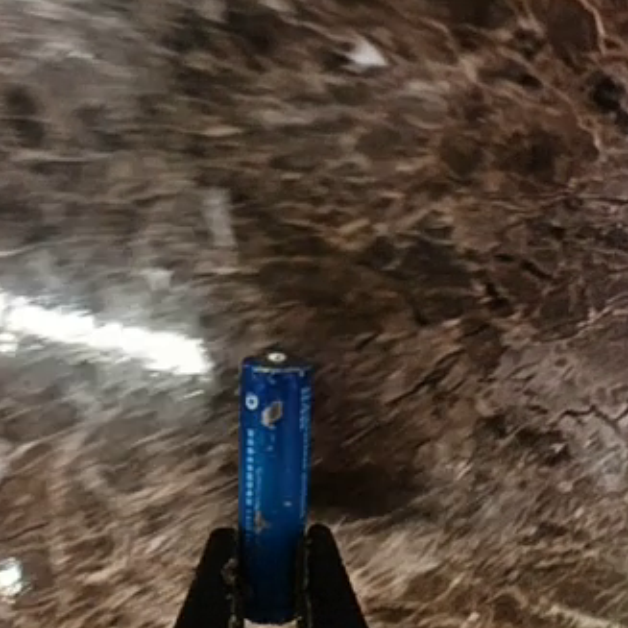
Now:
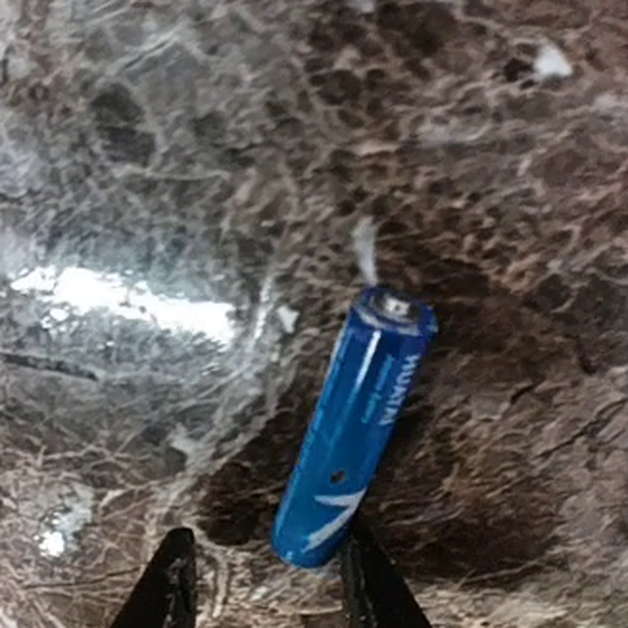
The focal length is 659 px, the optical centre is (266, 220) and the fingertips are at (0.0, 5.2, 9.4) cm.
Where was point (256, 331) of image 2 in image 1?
[136, 289]
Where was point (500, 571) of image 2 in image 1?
[368, 519]
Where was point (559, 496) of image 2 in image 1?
[412, 444]
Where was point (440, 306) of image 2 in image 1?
[284, 264]
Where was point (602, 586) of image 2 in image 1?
[469, 537]
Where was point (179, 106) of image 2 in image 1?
[73, 101]
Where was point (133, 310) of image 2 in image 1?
[36, 275]
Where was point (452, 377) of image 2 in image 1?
[301, 328]
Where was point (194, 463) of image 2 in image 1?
[93, 413]
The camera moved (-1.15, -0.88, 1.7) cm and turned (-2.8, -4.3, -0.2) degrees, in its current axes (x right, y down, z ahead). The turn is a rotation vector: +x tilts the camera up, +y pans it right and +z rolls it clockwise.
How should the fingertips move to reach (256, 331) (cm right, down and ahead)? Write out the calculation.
Same point in image 1: (136, 289)
Lens distortion: small
With the camera's turn undone = (136, 289) rotated by (2.8, 4.3, 0.2) degrees = (187, 256)
Disparity in y = 256 - 331 = -75 px
Pixels from centre = 256 - 220 = 36 px
Depth = (focal length * move down - pixels from centre * move ahead) / disparity = (659 * (-0.88) - 36 * 1.7) / (-75) = (-579.92 - 61.2) / (-75) = -641.12 / (-75) = 8.5 cm
Right of the camera = (x - centre x) * depth / focal length = (256 - 266) * 8.5 / 659 = -0.1 cm
Down from the camera = (y - centre y) * depth / focal length = (331 - 220) * 8.5 / 659 = 1.4 cm
Offset = (right, down, depth) - fingertips = (-0.1, 1.4, 8.5) - (0.0, 5.2, 9.4) = (-0.1, -3.8, -0.9) cm
Between the fingers? no
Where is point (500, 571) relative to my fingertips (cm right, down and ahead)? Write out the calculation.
Same point in image 1: (368, 519)
Lens distortion: too large to triangulate
Estimated depth ≈ 9.1 cm
Right of the camera ≈ 3.7 cm
Down from the camera ≈ 5.6 cm
Offset = (right, down, depth) - fingertips = (3.7, 5.6, 9.1) - (0.0, 5.2, 9.4) = (3.7, 0.4, -0.3) cm
Between the fingers? maybe
